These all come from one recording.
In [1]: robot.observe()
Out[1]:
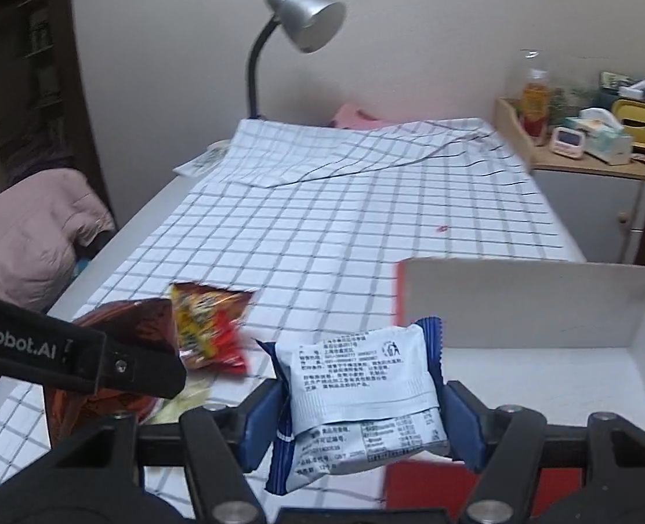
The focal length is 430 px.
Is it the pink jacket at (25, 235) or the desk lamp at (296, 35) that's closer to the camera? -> When the pink jacket at (25, 235) and the desk lamp at (296, 35) are compared by distance to the camera, the closer is the desk lamp.
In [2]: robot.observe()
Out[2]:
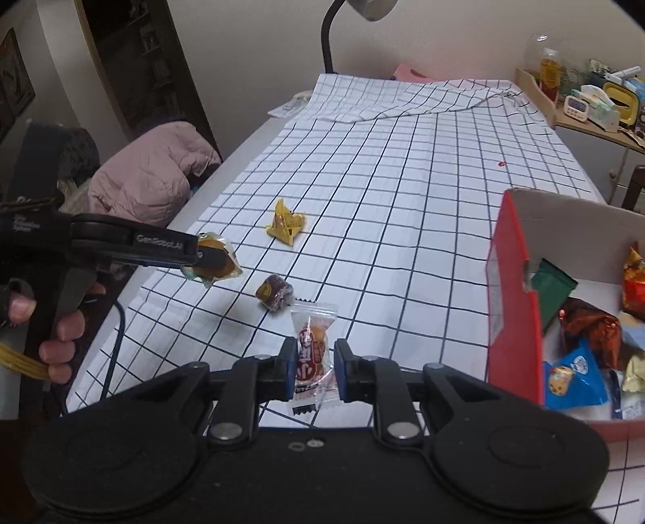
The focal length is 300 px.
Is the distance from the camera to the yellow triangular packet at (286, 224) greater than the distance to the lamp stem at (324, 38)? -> nope
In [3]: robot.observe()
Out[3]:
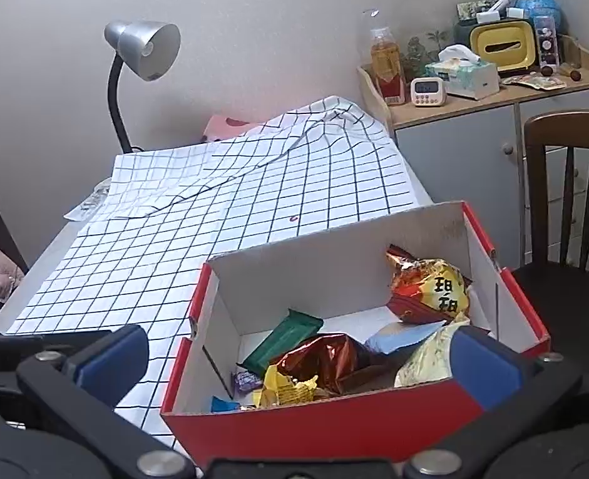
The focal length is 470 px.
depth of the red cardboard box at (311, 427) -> From the viewpoint of this photo, the red cardboard box at (311, 427) is 30.4 centimetres away.
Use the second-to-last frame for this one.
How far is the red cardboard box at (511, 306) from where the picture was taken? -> The distance from the camera to the red cardboard box at (511, 306) comes out to 20.2 centimetres.
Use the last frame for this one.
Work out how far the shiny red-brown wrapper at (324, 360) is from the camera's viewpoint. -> The distance from the camera to the shiny red-brown wrapper at (324, 360) comes out to 40.4 centimetres.
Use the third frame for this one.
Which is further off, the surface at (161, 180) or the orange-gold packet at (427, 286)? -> Depth comparison of the surface at (161, 180) and the orange-gold packet at (427, 286): the farther is the surface at (161, 180).
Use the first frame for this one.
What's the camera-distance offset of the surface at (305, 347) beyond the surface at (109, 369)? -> Along the optical axis, the surface at (305, 347) is offset behind the surface at (109, 369) by 3.2 centimetres.
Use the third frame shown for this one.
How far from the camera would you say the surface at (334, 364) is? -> The distance from the camera to the surface at (334, 364) is 39.0 centimetres.
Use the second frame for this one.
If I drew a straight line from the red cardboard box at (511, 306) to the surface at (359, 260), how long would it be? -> Straight-line distance, the red cardboard box at (511, 306) to the surface at (359, 260): 19.1 centimetres.
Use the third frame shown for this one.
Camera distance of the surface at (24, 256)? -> The estimated depth of the surface at (24, 256) from the camera is 147.6 centimetres.
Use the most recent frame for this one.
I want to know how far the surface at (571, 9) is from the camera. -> The surface at (571, 9) lies at roughly 96.8 centimetres from the camera.
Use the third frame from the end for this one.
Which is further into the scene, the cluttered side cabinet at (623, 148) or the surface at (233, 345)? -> Of the cluttered side cabinet at (623, 148) and the surface at (233, 345), the more remote from the camera is the cluttered side cabinet at (623, 148).
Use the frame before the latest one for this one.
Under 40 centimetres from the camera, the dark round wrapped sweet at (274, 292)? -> yep
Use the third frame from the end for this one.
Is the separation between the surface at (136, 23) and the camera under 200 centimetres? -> yep
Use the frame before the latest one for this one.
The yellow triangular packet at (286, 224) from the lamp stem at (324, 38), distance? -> The distance of the yellow triangular packet at (286, 224) from the lamp stem at (324, 38) is about 70.1 centimetres.
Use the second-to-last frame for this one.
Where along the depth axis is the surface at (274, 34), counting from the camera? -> The range from the camera to the surface at (274, 34) is 81.9 centimetres.
